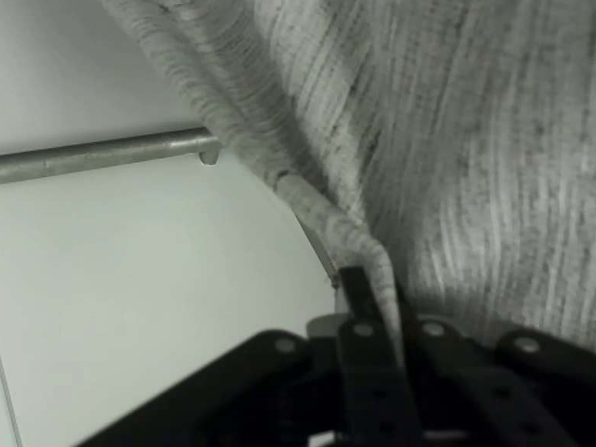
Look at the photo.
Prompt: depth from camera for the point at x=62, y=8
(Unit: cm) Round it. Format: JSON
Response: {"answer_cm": 113}

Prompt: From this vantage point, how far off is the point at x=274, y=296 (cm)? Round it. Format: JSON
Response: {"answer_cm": 97}

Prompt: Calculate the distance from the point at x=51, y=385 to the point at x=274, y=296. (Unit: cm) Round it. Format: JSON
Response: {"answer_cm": 38}

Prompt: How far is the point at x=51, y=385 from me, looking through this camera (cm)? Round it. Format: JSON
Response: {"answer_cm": 74}

